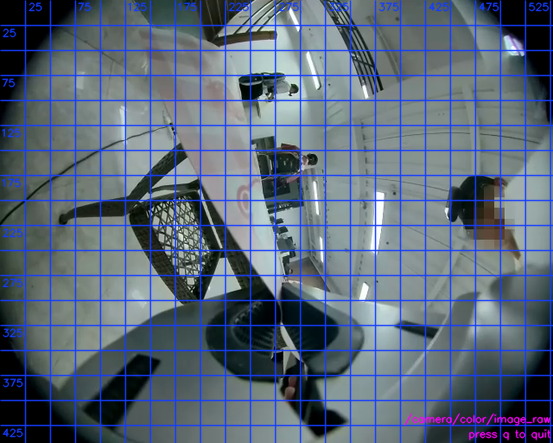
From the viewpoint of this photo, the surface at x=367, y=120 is 6 feet away.
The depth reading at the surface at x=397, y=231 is 6 feet.
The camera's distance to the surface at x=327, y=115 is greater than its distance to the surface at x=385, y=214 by 2 feet.
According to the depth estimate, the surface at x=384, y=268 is 8 feet from the camera.
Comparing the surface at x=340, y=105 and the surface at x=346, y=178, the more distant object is the surface at x=346, y=178.
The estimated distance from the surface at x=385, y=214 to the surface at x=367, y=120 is 6 feet.
